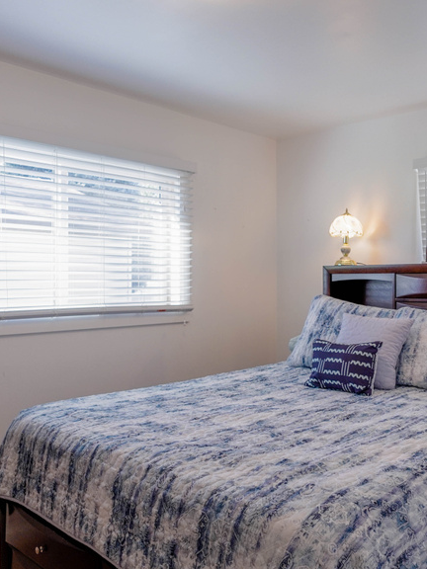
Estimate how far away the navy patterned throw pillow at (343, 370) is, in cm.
258.2
